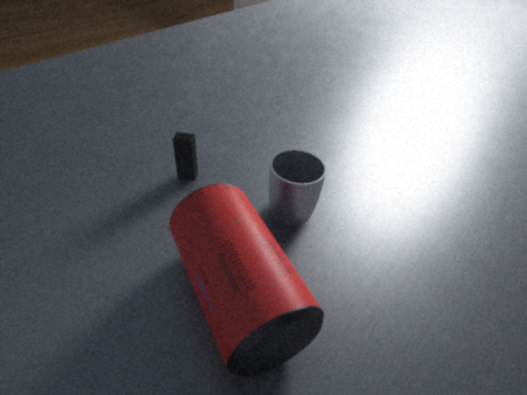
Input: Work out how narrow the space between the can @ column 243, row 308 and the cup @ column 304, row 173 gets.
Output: 2.8 centimetres
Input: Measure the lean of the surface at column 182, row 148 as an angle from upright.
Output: 0 degrees
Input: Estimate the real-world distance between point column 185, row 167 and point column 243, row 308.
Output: 19.1 centimetres
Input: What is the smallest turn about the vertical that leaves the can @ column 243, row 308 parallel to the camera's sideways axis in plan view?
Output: 63 degrees
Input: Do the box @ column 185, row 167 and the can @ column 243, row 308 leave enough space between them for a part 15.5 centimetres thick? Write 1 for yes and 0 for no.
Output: 0
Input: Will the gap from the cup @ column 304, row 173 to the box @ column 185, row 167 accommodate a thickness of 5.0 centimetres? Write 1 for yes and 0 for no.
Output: 1
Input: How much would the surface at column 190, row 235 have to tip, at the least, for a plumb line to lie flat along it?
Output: 41 degrees
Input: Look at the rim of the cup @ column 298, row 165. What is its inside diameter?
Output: 4.6 centimetres
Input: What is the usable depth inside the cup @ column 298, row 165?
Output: 5.2 centimetres
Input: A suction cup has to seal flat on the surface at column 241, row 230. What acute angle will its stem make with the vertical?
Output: 7 degrees
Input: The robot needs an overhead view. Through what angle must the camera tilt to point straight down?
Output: 47 degrees
